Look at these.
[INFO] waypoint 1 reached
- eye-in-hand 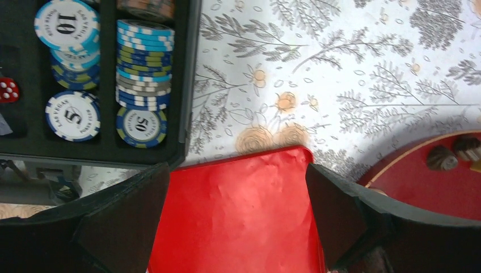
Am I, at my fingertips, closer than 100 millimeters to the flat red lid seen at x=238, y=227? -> no
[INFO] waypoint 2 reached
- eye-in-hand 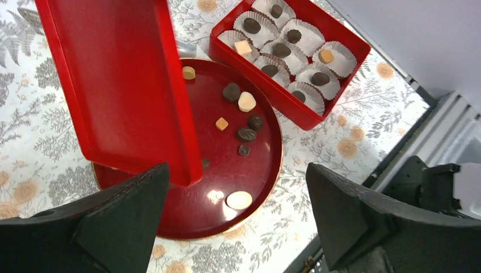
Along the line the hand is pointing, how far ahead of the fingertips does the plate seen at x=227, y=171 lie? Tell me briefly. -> About 141 millimeters, forward only.
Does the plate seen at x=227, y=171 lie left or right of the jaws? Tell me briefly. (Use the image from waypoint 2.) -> That's left.
